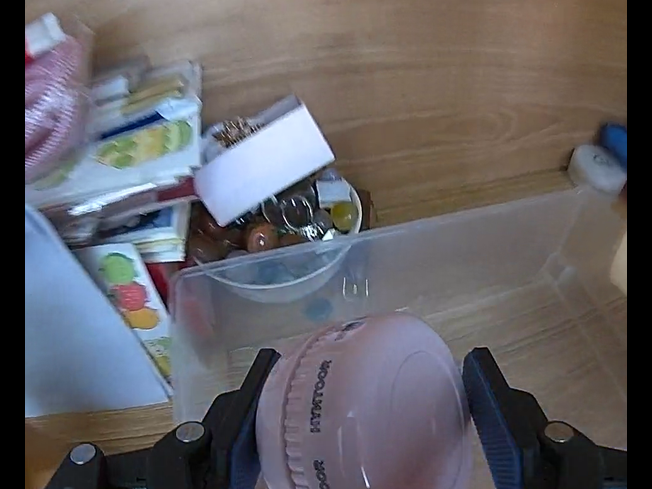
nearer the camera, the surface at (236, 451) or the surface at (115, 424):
the surface at (236, 451)
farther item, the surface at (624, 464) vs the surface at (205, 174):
the surface at (205, 174)
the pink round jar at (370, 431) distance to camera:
6.6cm
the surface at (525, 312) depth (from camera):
23.4cm
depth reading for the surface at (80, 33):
14.5cm
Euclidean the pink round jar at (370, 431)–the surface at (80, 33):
21.0cm
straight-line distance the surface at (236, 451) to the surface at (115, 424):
18.6cm
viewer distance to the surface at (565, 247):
24.0cm
